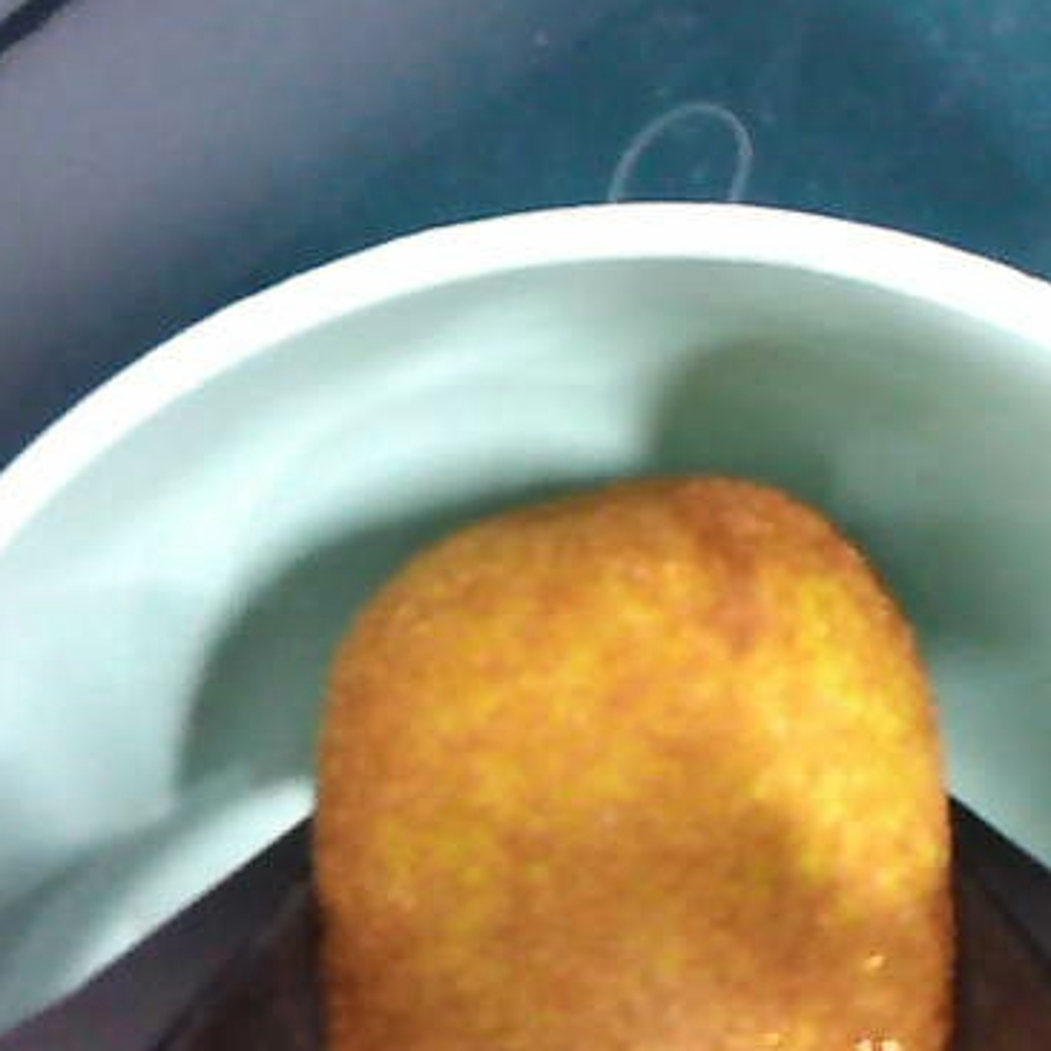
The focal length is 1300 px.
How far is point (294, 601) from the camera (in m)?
0.128
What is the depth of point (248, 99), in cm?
14.2
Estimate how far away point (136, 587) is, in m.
0.113
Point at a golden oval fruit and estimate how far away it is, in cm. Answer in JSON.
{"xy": [636, 845], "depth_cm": 8.7}
